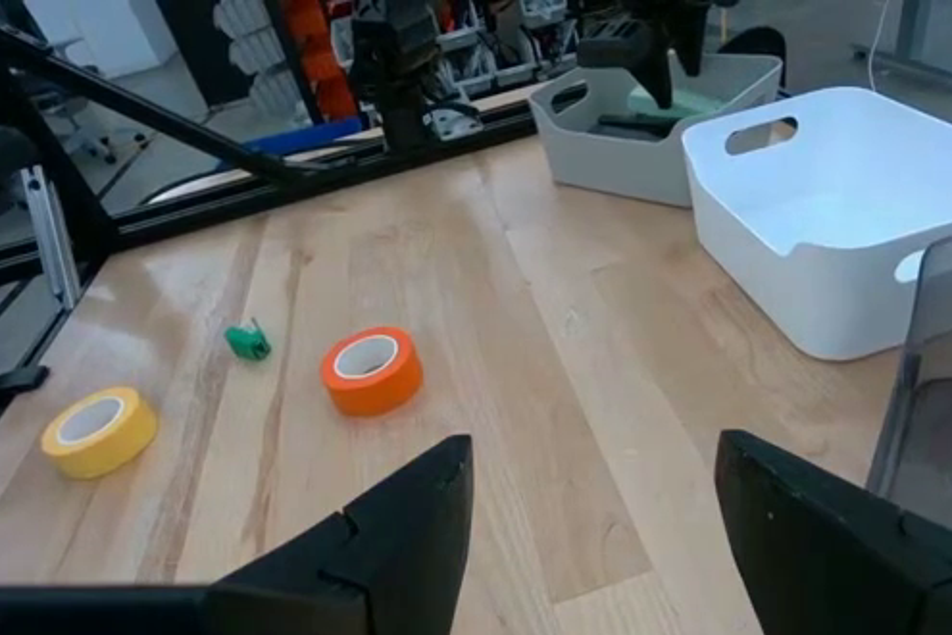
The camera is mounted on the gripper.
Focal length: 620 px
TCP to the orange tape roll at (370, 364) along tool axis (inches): 11.1
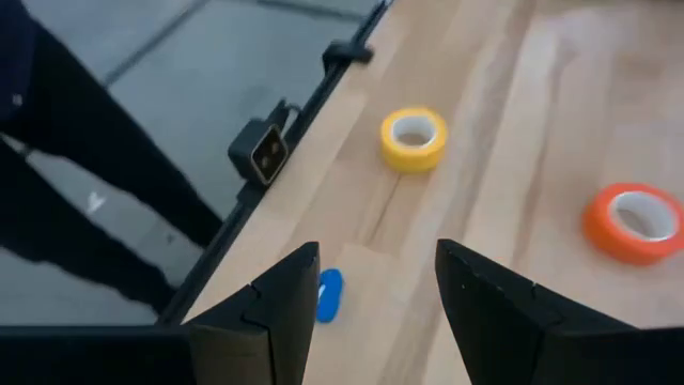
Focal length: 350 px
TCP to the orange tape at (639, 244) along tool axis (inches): 4.9
